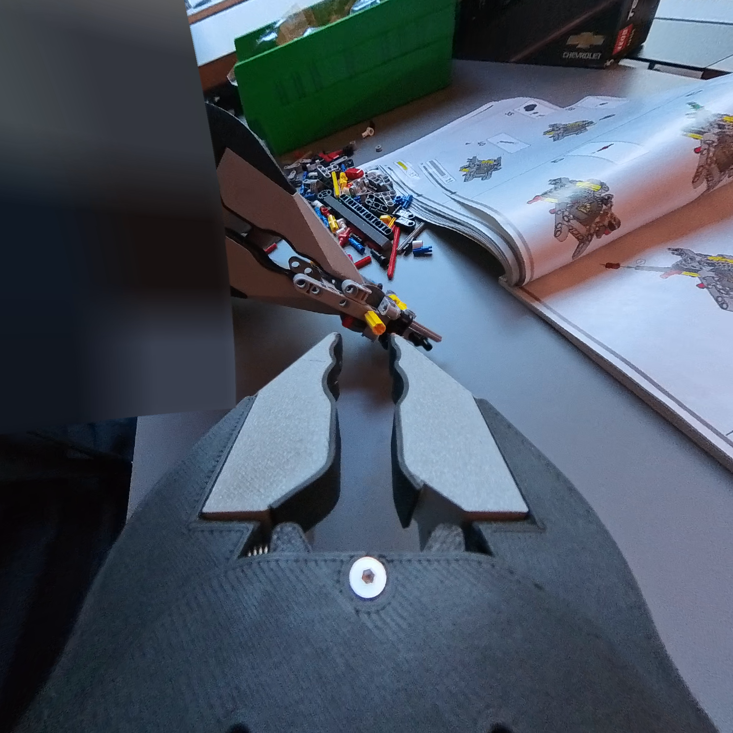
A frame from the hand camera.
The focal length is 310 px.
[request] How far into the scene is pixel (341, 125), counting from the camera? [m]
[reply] 0.435 metres
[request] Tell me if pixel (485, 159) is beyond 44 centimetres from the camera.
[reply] No
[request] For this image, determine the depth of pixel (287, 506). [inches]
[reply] 2.5 inches
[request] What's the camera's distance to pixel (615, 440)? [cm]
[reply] 14.8 centimetres
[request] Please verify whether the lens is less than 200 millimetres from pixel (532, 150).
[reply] No
